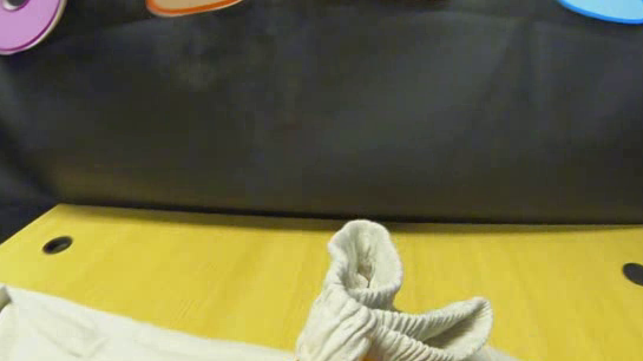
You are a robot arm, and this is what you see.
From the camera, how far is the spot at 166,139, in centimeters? 56.8 centimeters.
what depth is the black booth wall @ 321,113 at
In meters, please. 0.535 meters.
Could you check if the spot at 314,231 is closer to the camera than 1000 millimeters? Yep.
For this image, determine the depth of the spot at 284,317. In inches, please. 18.2 inches.
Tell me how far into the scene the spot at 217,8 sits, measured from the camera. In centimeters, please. 45.2 centimeters.
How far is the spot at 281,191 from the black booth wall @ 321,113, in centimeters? 16.2 centimeters.
